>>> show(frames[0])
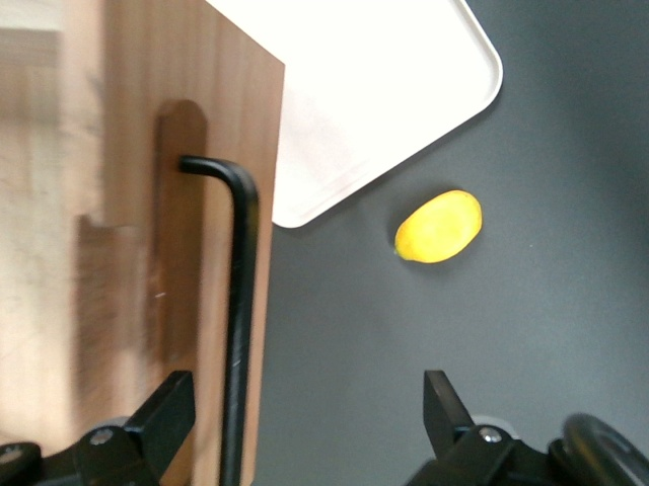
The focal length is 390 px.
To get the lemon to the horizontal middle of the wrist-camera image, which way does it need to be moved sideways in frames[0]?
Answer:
left
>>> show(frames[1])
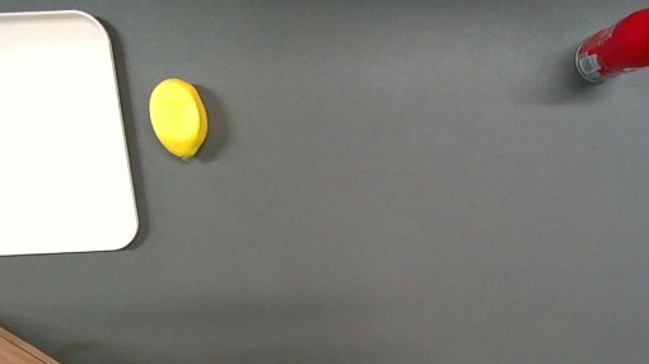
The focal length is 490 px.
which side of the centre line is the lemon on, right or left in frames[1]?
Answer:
left
